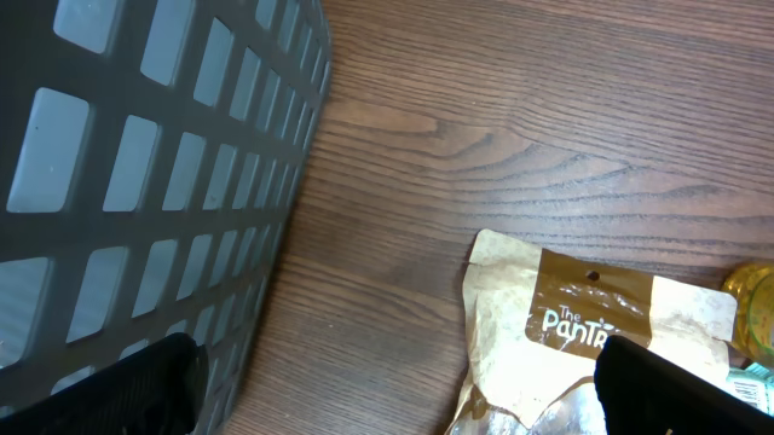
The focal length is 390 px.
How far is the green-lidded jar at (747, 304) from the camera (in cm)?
23.4
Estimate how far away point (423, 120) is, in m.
0.28
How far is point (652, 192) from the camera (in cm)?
25.7
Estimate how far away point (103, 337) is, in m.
0.12
